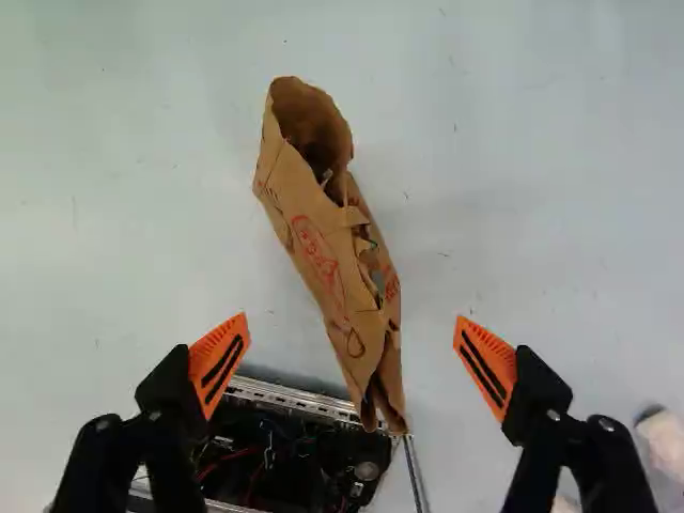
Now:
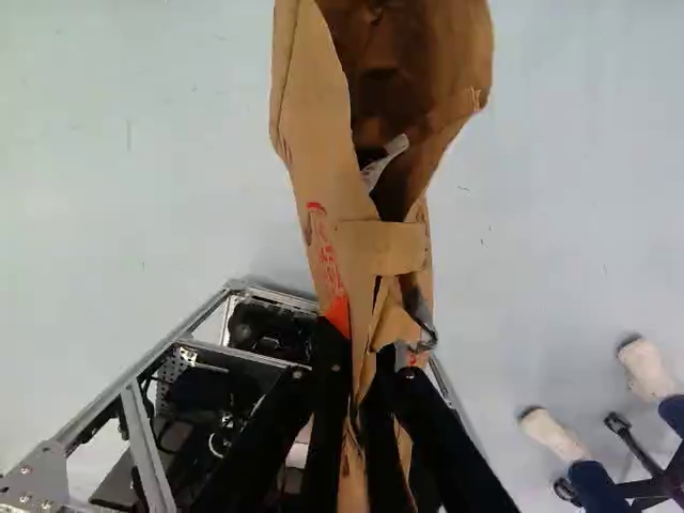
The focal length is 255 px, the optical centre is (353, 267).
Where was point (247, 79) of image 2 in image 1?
[194, 150]
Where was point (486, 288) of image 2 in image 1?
hidden
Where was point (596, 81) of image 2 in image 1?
[595, 131]
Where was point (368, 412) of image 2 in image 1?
on the gripper
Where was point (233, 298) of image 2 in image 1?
hidden
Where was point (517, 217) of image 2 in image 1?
[511, 284]
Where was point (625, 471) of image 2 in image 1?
out of view
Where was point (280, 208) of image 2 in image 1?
[239, 283]
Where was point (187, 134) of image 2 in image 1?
[134, 208]
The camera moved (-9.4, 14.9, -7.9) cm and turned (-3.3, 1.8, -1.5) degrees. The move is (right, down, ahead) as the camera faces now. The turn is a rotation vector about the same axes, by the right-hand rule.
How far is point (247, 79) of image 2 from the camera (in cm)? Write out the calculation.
In image 1: (194, 150)
Lens distortion: small
Corrected for the turn = (194, 150) rotated by (3.3, -1.8, 1.5) degrees = (181, 125)
Disparity in x = 181 − 247 = -66 px
Pixels from centre = 181 − 353 = -172 px
Depth = (focal length × move right − pixels from centre × move ahead) / disparity = (255 × (-9.4) − (-172) × (-7.9)) / (-66) = (-2397 − 1358.8) / (-66) = -3755.8 / (-66) = 56.9 cm
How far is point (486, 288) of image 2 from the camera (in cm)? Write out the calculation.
In image 1: hidden, so can't triangulate
Depth ≈ 74.7 cm
